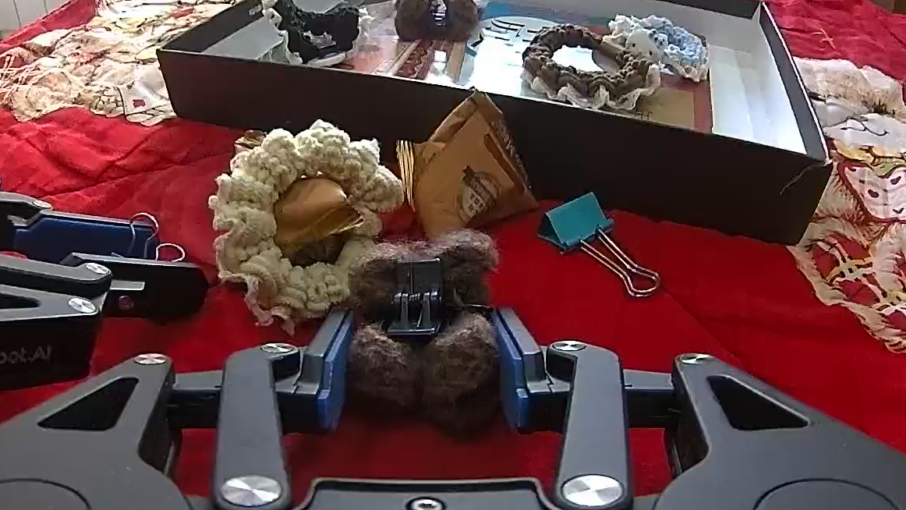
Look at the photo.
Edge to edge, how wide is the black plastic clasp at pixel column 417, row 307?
1.3 cm
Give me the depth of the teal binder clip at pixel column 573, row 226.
21.2 cm
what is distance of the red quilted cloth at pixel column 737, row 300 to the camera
18.3 cm
